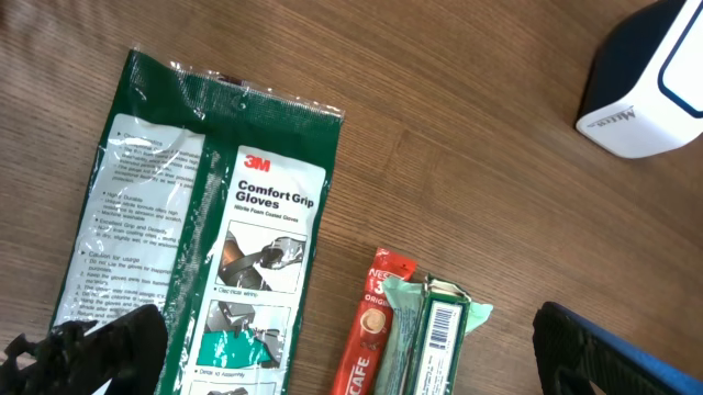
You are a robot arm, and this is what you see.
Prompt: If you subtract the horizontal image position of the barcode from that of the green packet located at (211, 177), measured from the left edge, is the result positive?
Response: No.

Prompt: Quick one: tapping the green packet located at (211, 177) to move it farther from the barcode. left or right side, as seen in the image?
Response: Right.

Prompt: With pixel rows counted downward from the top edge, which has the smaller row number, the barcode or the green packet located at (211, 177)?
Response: The green packet.

